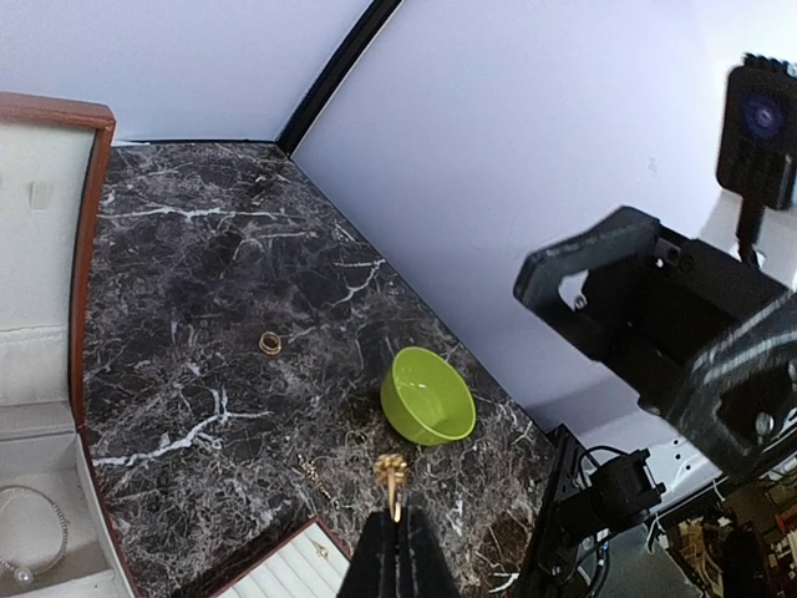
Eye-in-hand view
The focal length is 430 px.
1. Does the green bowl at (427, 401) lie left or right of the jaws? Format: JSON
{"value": "right"}
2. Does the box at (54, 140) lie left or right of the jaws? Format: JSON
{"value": "left"}
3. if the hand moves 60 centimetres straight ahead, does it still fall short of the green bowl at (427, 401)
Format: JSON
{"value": false}
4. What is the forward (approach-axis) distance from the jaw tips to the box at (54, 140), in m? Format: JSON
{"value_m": 0.076}
